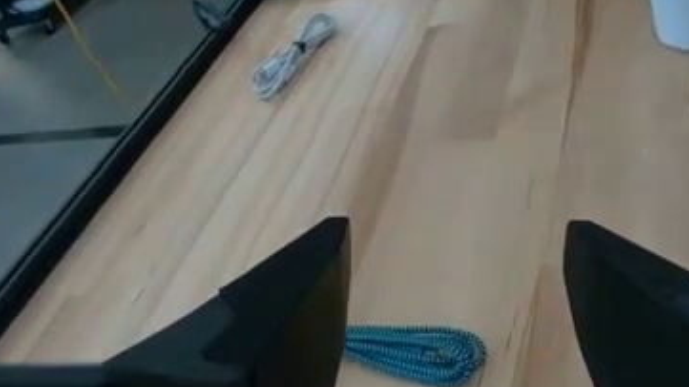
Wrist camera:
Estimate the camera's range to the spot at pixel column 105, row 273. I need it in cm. About 48.7 centimetres from the camera.
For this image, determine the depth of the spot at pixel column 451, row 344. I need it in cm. The spot at pixel column 451, row 344 sits about 31.2 centimetres away.
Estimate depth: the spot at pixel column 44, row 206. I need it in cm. Depth: 251.0 centimetres.
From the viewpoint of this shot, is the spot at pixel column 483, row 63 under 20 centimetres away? no
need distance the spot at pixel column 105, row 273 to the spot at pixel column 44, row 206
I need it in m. Around 2.242 metres.
